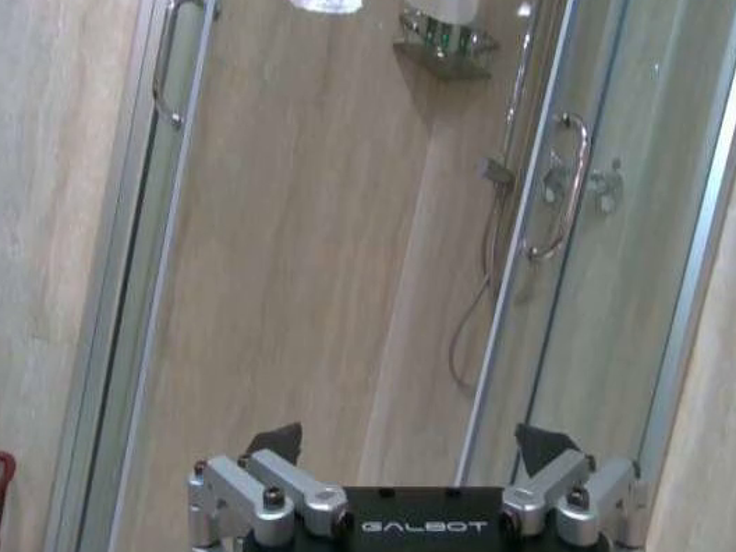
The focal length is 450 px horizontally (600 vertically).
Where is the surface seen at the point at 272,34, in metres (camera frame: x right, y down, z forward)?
(-0.252, -0.480, 1.218)

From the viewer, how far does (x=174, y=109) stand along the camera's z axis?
0.716 m

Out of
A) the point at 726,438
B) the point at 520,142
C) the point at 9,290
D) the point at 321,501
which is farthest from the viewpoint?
the point at 520,142

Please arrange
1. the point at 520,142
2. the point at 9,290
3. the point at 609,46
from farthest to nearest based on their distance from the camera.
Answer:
the point at 520,142, the point at 9,290, the point at 609,46

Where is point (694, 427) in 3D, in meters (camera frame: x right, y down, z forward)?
(0.555, 0.193, 0.738)

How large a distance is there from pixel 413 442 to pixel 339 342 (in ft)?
1.103

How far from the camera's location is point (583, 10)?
58.7 centimetres

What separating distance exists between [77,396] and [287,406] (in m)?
0.545

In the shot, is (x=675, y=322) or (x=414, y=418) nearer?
(x=675, y=322)

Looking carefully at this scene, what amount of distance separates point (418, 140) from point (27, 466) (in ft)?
4.080

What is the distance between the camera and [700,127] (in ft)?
2.623

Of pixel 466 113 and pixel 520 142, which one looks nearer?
pixel 520 142

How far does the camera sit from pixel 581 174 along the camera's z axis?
0.597m

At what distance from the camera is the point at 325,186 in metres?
1.359

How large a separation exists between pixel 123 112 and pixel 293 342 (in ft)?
2.055

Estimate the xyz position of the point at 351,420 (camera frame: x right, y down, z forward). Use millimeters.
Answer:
(-52, 358, 1497)

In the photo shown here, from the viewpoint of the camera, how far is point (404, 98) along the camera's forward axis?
1.460 meters

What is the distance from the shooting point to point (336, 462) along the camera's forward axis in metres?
1.480

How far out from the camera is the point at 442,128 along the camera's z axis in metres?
1.494

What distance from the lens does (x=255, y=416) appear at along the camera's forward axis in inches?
52.49

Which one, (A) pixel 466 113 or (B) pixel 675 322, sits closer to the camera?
(B) pixel 675 322

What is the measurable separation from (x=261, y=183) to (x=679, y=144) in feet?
3.207

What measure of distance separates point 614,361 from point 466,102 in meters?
0.803
